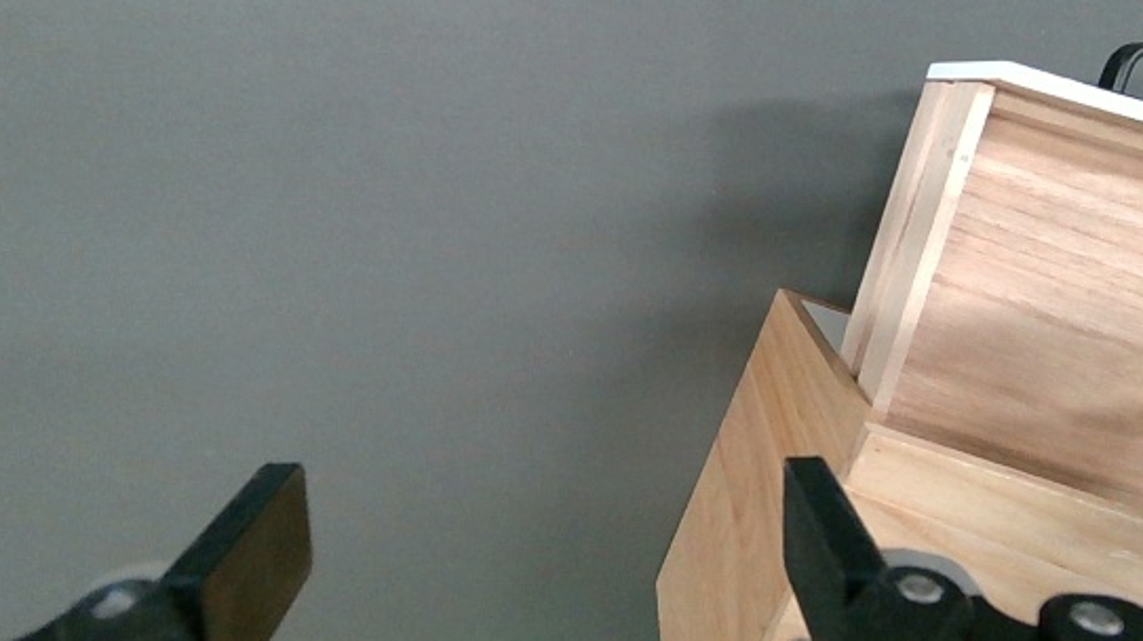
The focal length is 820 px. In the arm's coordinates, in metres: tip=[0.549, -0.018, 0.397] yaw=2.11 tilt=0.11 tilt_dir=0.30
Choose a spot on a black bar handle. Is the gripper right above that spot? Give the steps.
Black bar handle: pixel (1127, 57)
Spot straight below the gripper: (601, 179)
Gap right in the image ~ 0.263 m
Gap up in the image ~ 0.079 m
Image right, in the arm's axes = (cos(yaw), sin(yaw)) = (cos(2.11), sin(2.11)) = (-0.513, 0.858)
Image up, in the arm's axes = (-sin(yaw), cos(yaw)) = (-0.858, -0.513)
Move = gap right * image right + gap up * image up = 0.263 * (-0.513, 0.858) + 0.079 * (-0.858, -0.513) = (-0.203, 0.185) m
Target = tip + move = (0.549, -0.018) + (-0.203, 0.185) = (0.346, 0.167) m
Length of the move = sqrt((-0.203)**2 + 0.185**2) = 0.275 m
Lined up (within 0.02 m)? 0.275 >= 0.02, so no
